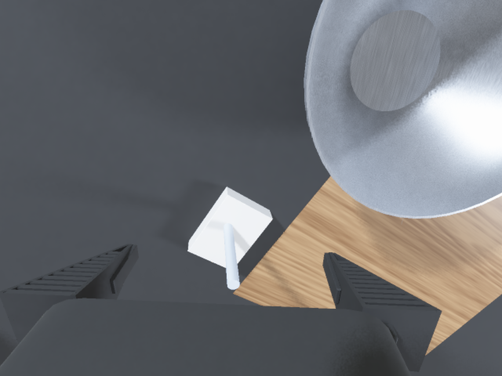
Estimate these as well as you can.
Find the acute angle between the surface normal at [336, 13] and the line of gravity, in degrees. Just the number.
52

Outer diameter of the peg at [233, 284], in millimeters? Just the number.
8

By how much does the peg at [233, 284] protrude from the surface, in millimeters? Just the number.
64

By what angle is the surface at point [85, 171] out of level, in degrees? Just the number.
0

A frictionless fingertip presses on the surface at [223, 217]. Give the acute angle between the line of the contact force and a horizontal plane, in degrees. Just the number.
90

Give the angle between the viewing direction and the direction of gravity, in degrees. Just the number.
27

